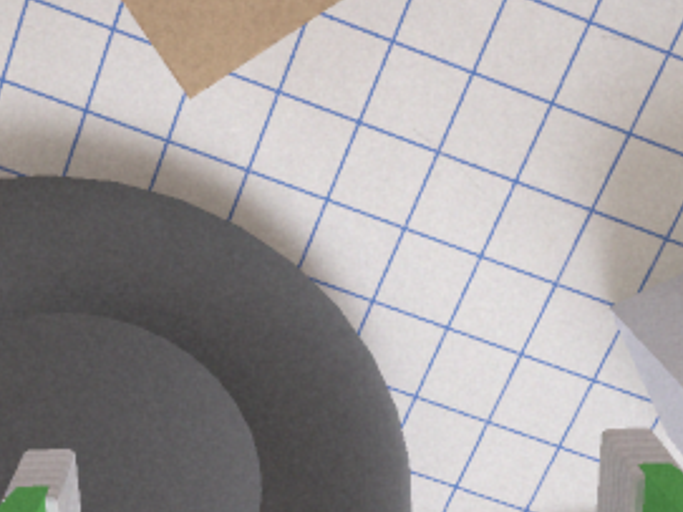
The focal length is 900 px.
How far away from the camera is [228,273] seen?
211 mm

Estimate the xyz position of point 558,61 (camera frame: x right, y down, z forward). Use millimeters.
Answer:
(51, -46, 213)

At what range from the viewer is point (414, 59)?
21.0cm

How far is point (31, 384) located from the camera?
22.6 cm

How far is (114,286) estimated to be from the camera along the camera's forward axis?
0.700ft

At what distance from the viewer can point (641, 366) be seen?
23.2cm

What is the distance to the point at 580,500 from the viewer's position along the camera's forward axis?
0.254 m

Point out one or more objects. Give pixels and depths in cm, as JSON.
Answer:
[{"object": "plate", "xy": [86, 354], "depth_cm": 22.4}]

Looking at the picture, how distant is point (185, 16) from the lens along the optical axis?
152 mm

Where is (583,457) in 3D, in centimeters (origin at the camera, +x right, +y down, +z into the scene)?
(6.4, 5.3, 25.0)

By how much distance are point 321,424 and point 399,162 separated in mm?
68

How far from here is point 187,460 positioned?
0.776ft
